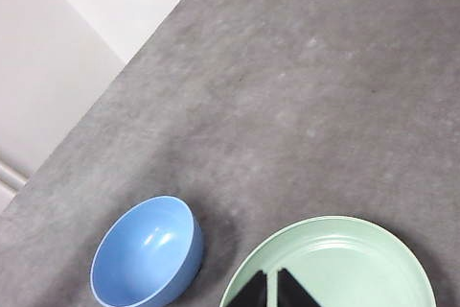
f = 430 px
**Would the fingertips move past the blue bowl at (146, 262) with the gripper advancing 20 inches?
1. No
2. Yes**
2.

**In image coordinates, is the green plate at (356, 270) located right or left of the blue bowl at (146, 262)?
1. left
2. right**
2.

